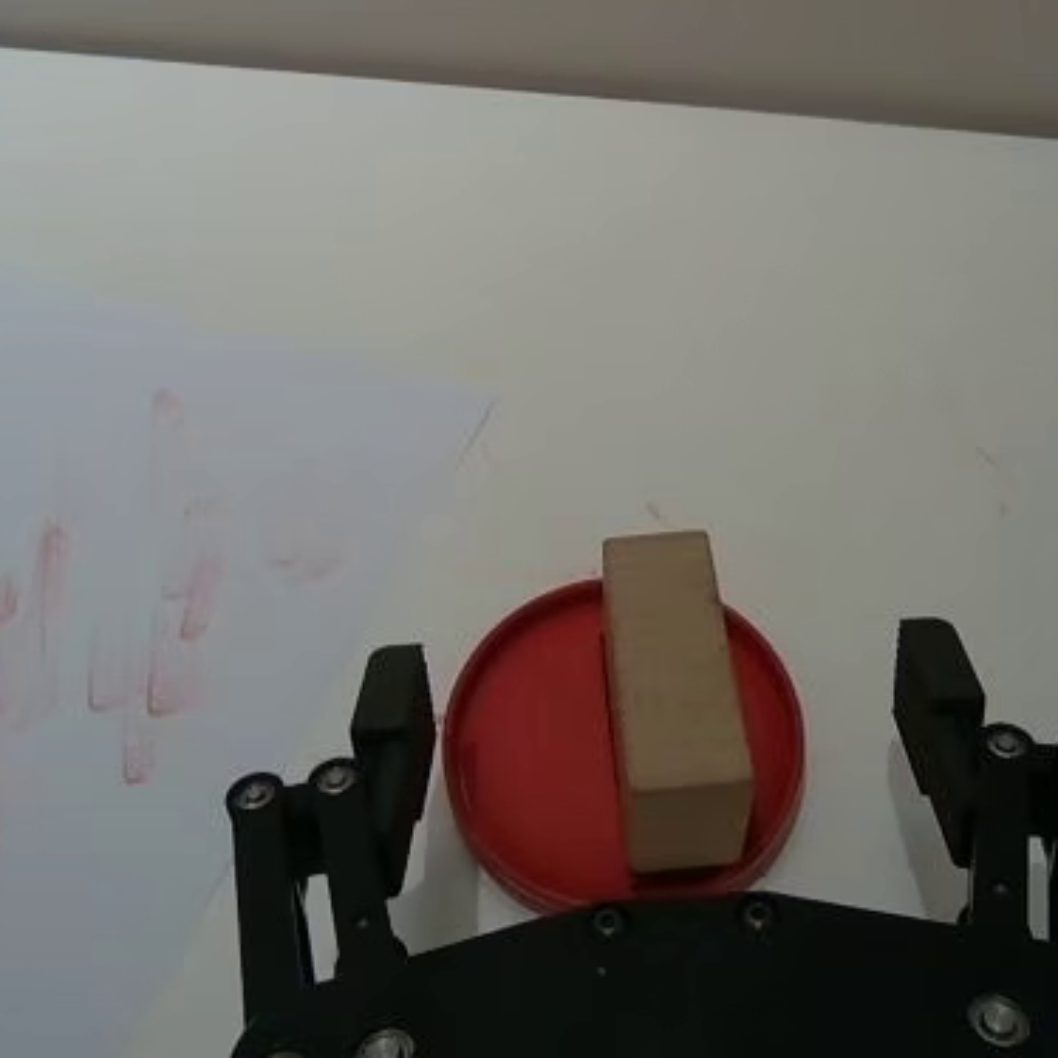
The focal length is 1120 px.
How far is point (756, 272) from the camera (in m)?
0.311
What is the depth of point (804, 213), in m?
0.326
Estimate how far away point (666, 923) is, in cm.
11.3
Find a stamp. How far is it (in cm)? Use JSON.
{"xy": [674, 700], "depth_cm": 17.6}
